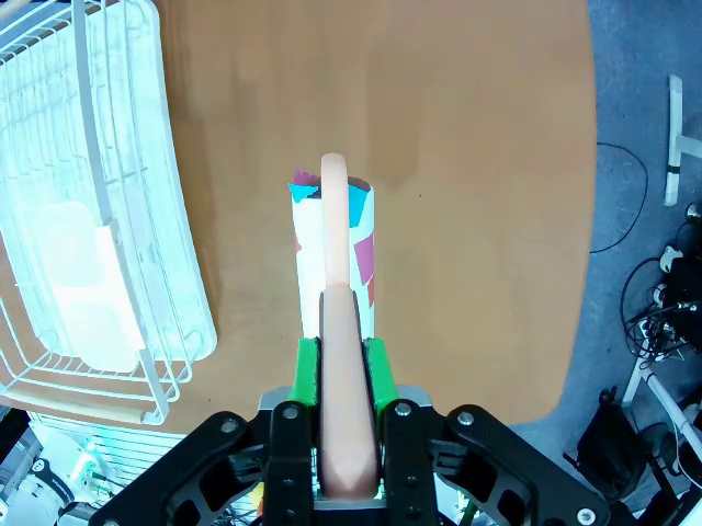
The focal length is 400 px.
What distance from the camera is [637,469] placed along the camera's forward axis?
4.713 ft

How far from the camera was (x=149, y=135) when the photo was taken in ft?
1.191

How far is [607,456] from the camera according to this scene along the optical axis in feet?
4.929

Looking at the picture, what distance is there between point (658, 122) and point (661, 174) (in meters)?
0.194

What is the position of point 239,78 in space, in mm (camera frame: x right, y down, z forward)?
(-109, -188, 347)

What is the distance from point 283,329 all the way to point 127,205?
0.227 meters

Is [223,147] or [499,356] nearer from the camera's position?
[223,147]

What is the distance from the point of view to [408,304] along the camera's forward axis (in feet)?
1.433

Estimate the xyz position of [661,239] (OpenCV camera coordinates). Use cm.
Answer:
(119.0, -12.3, 119.7)

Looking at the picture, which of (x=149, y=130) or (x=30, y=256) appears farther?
(x=30, y=256)

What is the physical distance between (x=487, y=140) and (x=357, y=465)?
0.343 meters

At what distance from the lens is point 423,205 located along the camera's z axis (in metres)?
0.390

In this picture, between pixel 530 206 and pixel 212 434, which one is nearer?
pixel 212 434

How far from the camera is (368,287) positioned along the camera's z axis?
22.4 centimetres

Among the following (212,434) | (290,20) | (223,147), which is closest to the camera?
(212,434)

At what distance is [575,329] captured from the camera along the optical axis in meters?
0.452

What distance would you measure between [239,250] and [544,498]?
1.277ft

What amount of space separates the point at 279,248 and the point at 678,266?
154.3 cm

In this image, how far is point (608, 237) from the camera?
1.214 meters

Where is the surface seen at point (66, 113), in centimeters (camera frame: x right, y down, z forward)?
(-32.6, -18.1, 34.5)

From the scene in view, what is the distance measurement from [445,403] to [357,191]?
1.269ft

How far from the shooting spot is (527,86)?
0.335m

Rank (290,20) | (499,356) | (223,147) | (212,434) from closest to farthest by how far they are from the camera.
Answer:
(212,434), (290,20), (223,147), (499,356)
